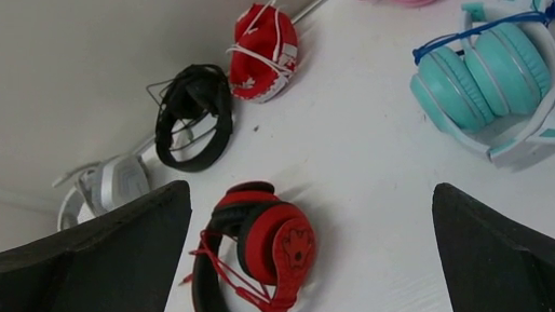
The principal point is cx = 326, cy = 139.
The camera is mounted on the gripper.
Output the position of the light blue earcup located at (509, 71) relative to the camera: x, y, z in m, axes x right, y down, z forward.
(0.151, -0.056, 0.348)
